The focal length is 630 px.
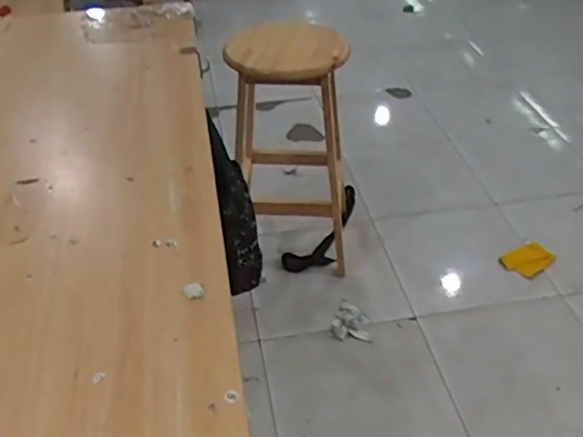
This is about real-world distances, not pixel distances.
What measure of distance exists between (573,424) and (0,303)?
4.002 ft

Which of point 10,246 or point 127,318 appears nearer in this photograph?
point 127,318

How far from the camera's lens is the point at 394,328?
61.27 inches

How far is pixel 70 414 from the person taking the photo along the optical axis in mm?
479

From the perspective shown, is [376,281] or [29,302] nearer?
[29,302]

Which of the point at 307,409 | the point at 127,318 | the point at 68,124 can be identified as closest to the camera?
the point at 127,318

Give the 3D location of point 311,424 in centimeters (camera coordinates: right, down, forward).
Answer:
(4.4, 44.3, 135.3)

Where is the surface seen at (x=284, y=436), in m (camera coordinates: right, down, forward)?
(-0.016, 0.464, 1.339)

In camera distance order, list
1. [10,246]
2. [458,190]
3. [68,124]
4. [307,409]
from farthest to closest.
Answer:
[458,190] > [307,409] > [68,124] > [10,246]

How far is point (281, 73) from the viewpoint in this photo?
1.390m

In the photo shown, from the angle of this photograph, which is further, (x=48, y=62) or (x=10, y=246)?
(x=48, y=62)

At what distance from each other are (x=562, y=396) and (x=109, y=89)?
3.789 feet

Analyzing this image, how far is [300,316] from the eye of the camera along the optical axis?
1585 mm

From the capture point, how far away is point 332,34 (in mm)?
1520

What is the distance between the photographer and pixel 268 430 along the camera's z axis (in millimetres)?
1357

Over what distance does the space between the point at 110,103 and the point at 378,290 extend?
98.3 cm

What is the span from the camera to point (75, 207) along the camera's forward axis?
673 mm

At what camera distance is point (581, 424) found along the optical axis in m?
1.343

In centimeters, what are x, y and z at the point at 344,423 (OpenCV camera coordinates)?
(11.5, 44.1, 135.2)

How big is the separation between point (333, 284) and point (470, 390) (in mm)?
437

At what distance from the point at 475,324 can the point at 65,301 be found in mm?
1196

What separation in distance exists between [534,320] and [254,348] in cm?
70.2

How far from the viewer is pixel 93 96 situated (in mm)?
876
